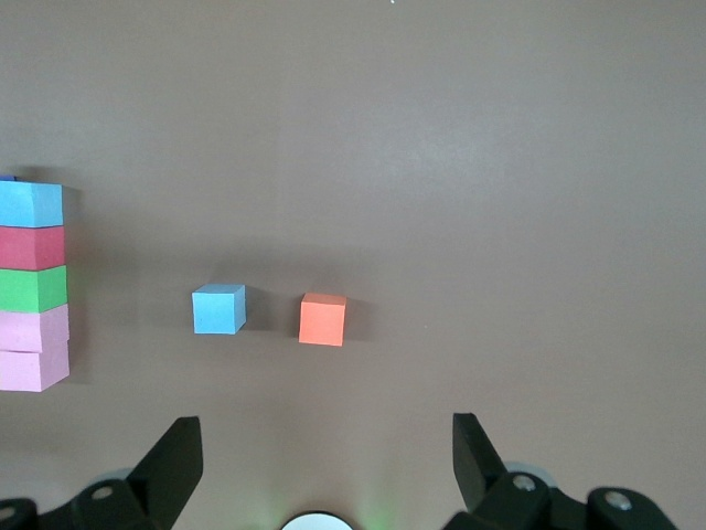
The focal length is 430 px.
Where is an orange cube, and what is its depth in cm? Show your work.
Location: (322, 309)
Opposite edges: (300, 317), (343, 321)
Apparent size = √((343 - 300)² + (321 - 317)²) = 43 px
True size ≈ 6.0 cm
Distance = focal length × true size / apparent size = 430 × 6.0 / 43 = 60.0 cm
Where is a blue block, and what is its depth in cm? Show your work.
Location: (218, 303)
Opposite edges: (218, 284), (218, 334)
Apparent size = 334 - 284 = 50 px
True size ≈ 7.2 cm
Distance = focal length × true size / apparent size = 430 × 7.2 / 50 = 61.9 cm
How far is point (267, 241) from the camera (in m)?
0.641
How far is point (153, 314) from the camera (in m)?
0.660
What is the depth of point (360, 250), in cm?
64.2
